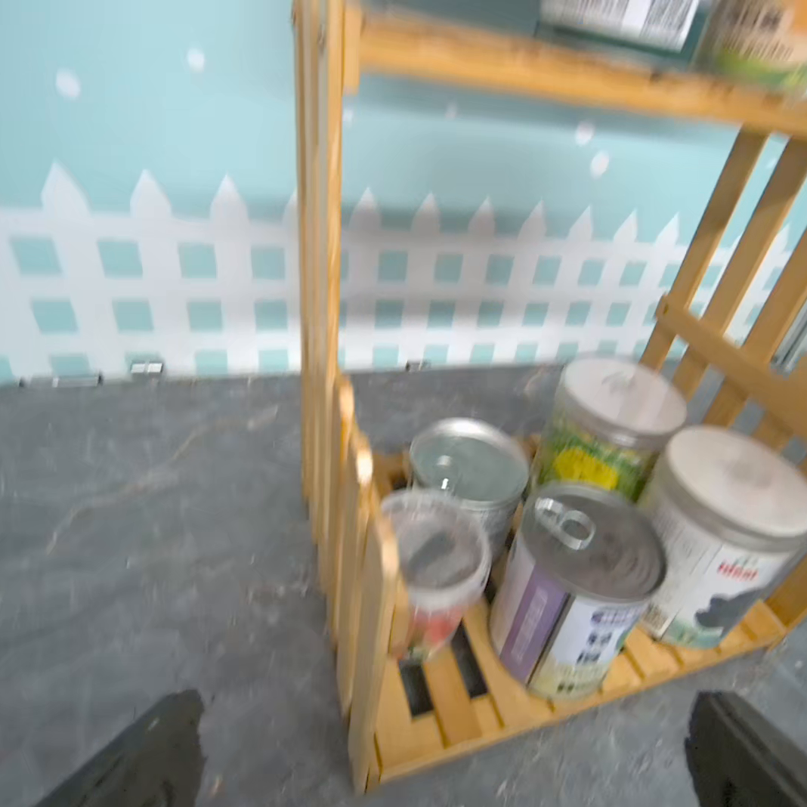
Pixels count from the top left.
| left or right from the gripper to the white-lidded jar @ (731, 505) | right |
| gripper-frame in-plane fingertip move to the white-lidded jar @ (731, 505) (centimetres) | 15 right; 6 down |
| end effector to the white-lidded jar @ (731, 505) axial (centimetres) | 16 |
